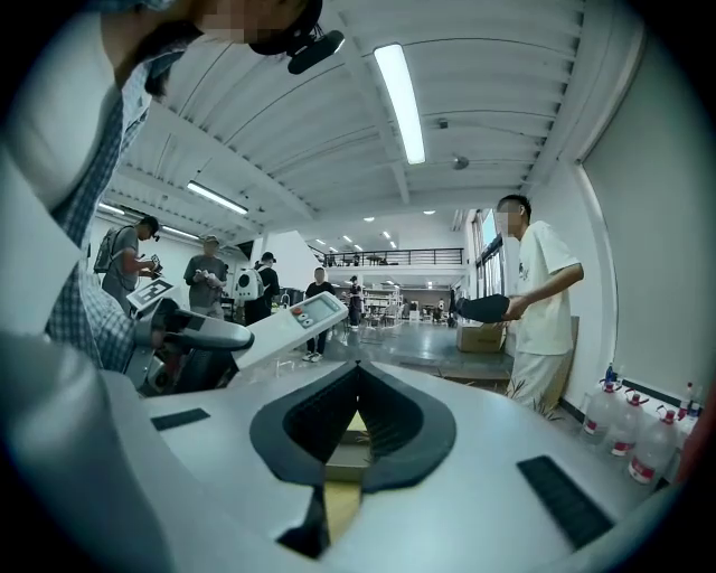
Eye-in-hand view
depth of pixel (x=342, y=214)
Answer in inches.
Depth: 117.4 in.
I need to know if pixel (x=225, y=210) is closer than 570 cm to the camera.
yes
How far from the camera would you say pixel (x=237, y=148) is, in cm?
That's 153.0 cm.
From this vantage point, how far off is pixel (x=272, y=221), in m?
Somewhere near 3.695 m.
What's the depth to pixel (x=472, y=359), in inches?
Maybe 84.1 in.
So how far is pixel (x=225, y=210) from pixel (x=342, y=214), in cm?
Close to 270.6 cm.
